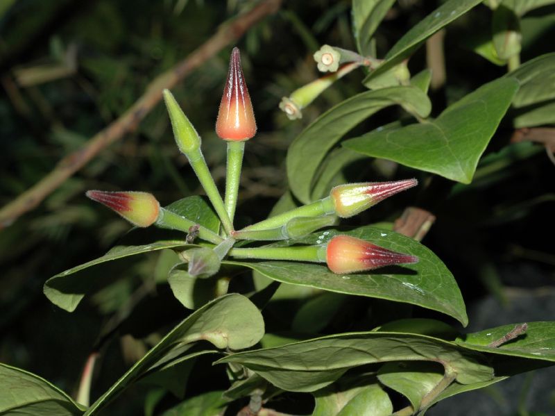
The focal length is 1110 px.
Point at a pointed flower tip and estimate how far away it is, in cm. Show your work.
Pixel: (236, 105)
Edges: (235, 47), (236, 139)
Size in the image = sqrt((236 - 235)^2 + (139 - 47)^2) = 92 px
Actual size ≈ 2.0 cm
Depth = focal length * actual size / size in the image = 1110 * 2.0 / 92 = 24.1 cm
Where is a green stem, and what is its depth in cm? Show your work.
Pixel: (282, 253)
Edges: (229, 253), (325, 253)
Size in the image = 325 - 229 = 96 px
Actual size ≈ 2.0 cm
Depth = focal length * actual size / size in the image = 1110 * 2.0 / 96 = 23.1 cm
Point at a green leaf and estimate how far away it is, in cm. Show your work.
Pixel: (354, 353)
Edges: (218, 361), (481, 357)
Size in the image = sqrt((481 - 218)^2 + (361 - 357)^2) = 263 px
Actual size ≈ 5.3 cm
Depth = focal length * actual size / size in the image = 1110 * 5.3 / 263 = 22.4 cm
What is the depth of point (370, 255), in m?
0.220
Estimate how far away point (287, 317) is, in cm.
28.9
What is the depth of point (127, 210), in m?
0.224
